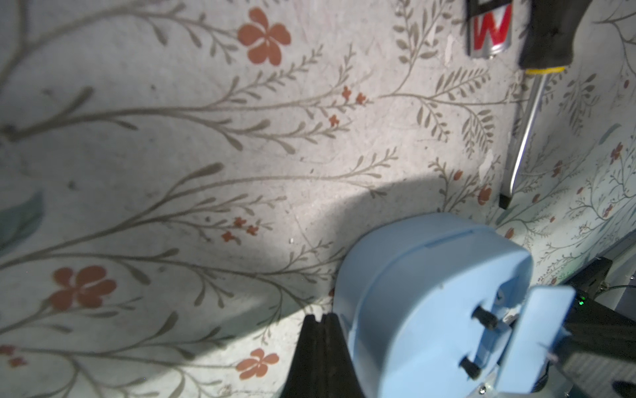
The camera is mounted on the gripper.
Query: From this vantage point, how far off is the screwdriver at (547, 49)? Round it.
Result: 10 cm.
